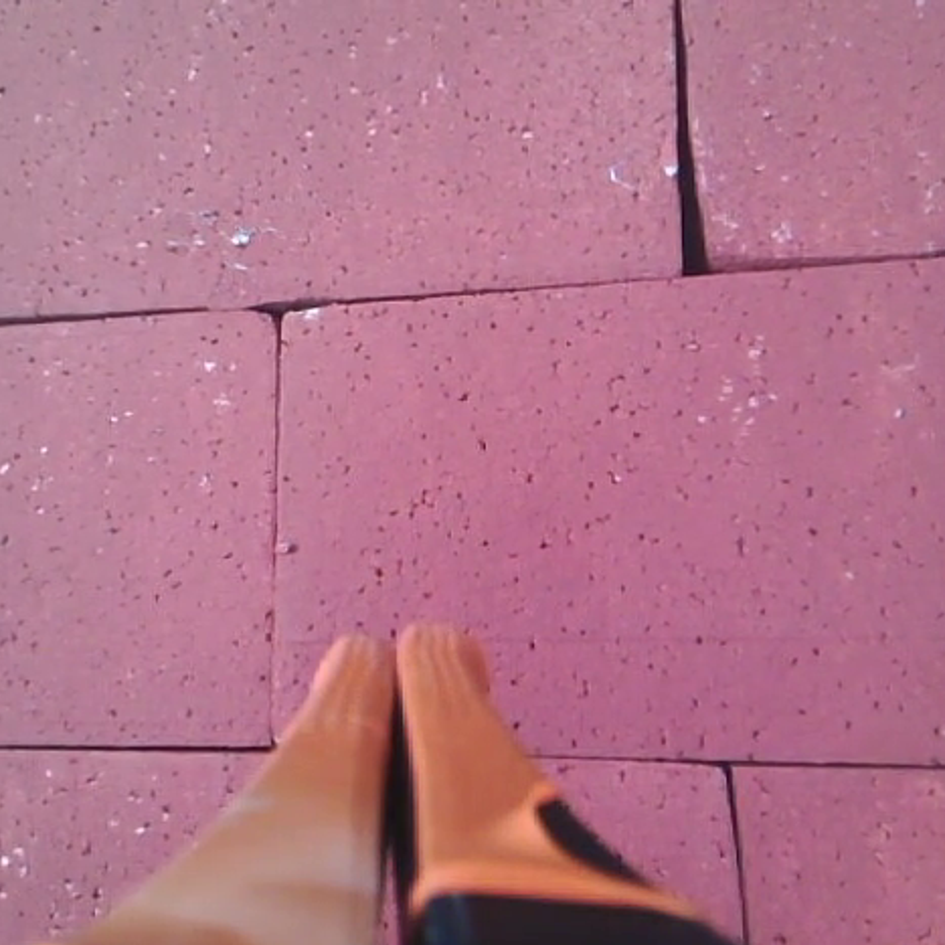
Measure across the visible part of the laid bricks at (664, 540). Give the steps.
Real size ~ 11.9 cm
Edges: (664, 282), (664, 757)
Size in the image = 757 - 282 = 475 px
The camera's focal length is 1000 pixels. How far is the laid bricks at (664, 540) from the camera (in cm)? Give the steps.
Distance from the camera = focal length * real size / size in the image = 1000 * 11.9 / 475 = 25.1 cm
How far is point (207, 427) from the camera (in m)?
0.280
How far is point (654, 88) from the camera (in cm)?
27.1
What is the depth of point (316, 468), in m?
0.270
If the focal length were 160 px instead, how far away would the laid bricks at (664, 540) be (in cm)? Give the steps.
Distance from the camera = focal length * real size / size in the image = 160 * 11.9 / 475 = 4.0 cm
